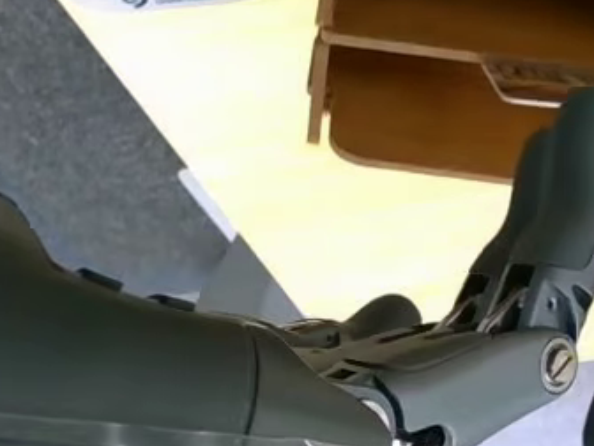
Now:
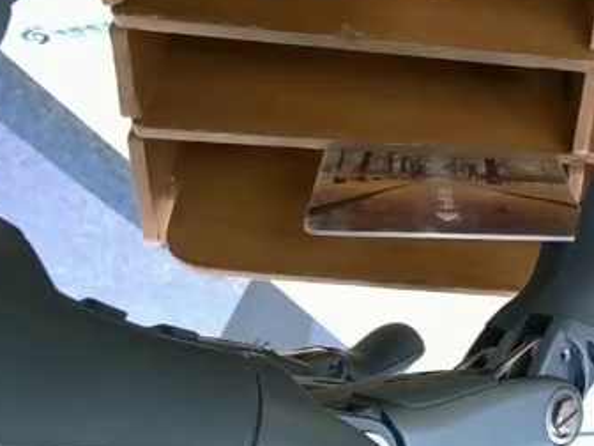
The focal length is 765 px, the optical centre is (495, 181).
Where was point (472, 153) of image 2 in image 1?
[593, 72]
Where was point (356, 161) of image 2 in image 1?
[509, 72]
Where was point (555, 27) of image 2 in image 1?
out of view
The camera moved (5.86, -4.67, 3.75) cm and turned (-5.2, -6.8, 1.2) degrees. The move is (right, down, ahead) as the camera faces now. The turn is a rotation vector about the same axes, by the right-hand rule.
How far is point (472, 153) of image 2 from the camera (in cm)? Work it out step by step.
In image 1: (593, 72)
Lens distortion: small
Corrected for the turn = (593, 72) rotated by (5.2, 6.8, -1.2) degrees = (687, -6)
Shift in x = 687 - 472 = 215 px
Pixels from centre = 687 - 495 = 192 px
Depth = (focal length * move right - pixels from centre * move ahead) / shift = (765 * 5.86 - 192 * 3.75) / 215 = (4482.9 - 720) / 215 = 3762.9 / 215 = 17.5 cm
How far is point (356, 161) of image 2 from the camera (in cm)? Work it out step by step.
In image 1: (509, 72)
Lens distortion: small
Corrected for the turn = (509, 72) rotated by (5.2, 6.8, -1.2) degrees = (598, -3)
Shift in x = 598 - 356 = 242 px
Pixels from centre = 598 - 495 = 103 px
Depth = (focal length * move right - pixels from centre * move ahead) / shift = (765 * 5.86 - 103 * 3.75) / 242 = (4482.9 - 386.25) / 242 = 4096.65 / 242 = 16.9 cm
